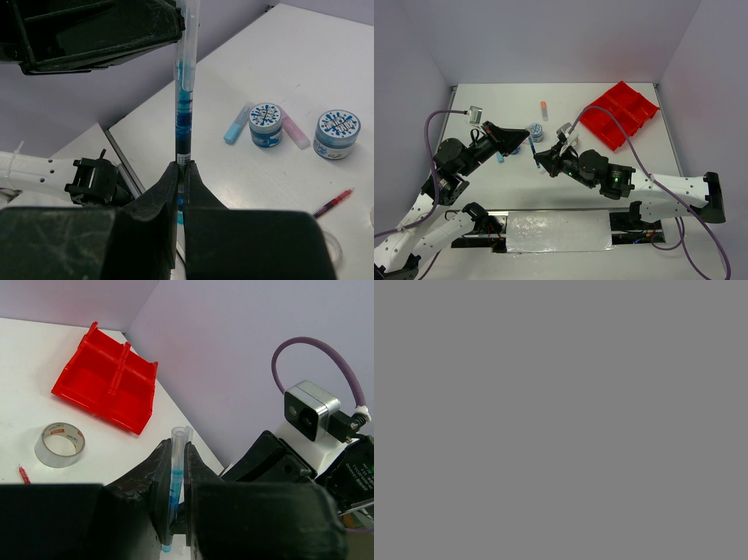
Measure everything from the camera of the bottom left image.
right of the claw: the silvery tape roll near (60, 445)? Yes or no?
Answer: No
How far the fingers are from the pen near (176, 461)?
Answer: The pen near (176, 461) lies roughly 1.0 cm from the fingertips.
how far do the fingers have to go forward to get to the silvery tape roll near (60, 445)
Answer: The approach-axis offset between the TCP and the silvery tape roll near (60, 445) is 19.0 cm.
